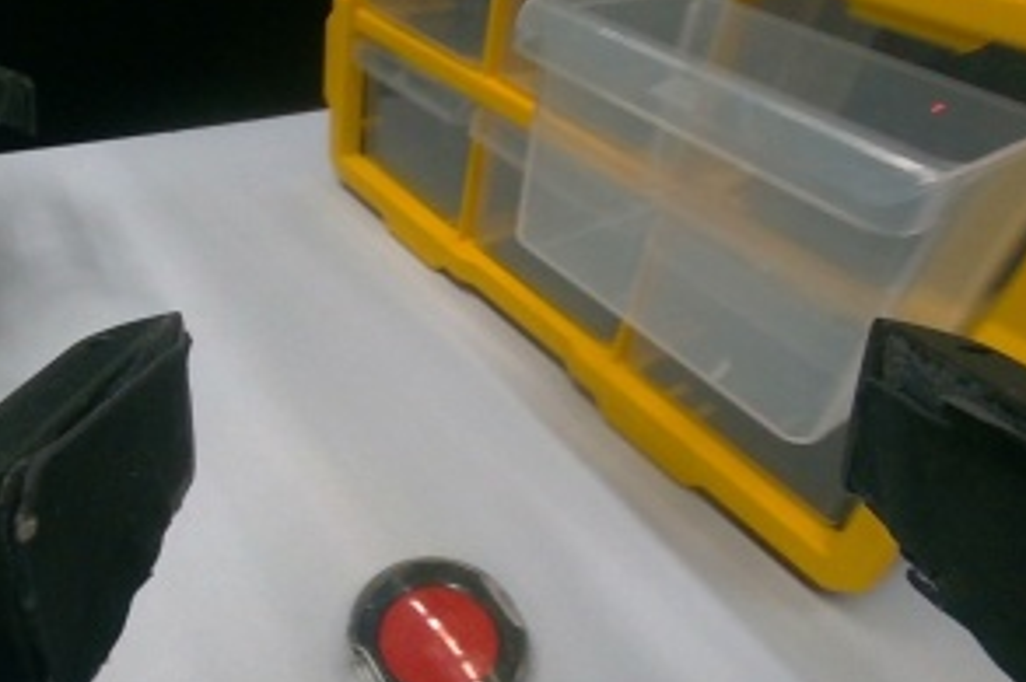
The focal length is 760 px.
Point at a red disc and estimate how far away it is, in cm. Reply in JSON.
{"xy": [439, 631], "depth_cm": 25.7}
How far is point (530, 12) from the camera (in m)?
0.206
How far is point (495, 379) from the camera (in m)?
0.377
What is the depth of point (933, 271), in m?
0.173
